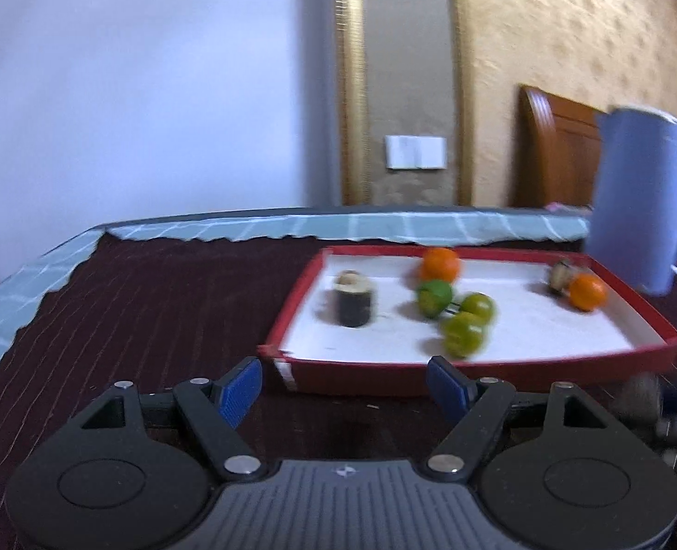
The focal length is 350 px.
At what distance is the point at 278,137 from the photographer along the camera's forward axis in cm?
89.4

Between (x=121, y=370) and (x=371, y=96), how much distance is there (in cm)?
84.1

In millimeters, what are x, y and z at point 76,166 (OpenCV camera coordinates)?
(-781, -325, 779)

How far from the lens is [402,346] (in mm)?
262

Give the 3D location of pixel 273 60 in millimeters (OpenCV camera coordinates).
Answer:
(-179, -584, 805)

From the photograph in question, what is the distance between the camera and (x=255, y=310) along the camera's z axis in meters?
0.323

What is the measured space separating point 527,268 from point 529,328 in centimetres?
10.7

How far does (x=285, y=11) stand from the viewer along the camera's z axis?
750mm

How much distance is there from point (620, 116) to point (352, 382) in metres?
0.437

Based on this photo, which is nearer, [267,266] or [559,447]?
[559,447]

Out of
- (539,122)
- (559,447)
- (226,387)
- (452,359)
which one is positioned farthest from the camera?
(539,122)

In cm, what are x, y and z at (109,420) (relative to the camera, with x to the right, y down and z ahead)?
(-6.3, 4.0, 7.4)

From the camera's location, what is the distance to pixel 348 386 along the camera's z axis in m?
0.204

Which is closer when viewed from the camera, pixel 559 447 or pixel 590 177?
pixel 559 447

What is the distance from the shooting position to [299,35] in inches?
30.97

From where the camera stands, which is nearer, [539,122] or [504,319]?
[504,319]

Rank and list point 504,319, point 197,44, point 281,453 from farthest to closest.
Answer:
1. point 197,44
2. point 504,319
3. point 281,453

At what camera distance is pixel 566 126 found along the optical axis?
3.109 feet

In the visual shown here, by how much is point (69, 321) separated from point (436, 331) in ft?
1.254

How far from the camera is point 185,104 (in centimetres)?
80.5

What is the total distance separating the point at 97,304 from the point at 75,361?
0.118m

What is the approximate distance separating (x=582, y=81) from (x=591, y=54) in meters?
0.175

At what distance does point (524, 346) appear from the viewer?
24.5cm
